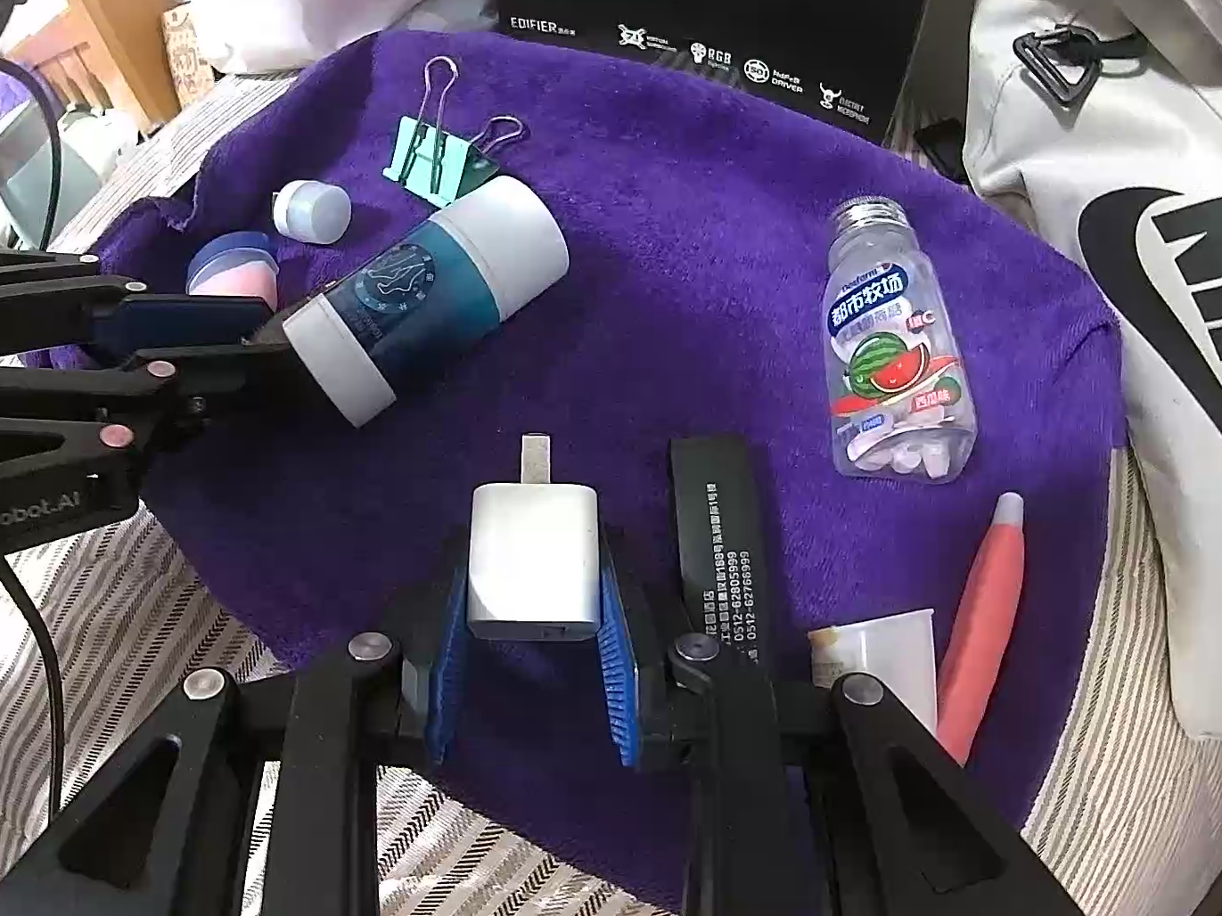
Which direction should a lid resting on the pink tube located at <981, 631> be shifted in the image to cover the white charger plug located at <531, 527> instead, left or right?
left
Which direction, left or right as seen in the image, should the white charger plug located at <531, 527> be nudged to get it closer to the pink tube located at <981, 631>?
right
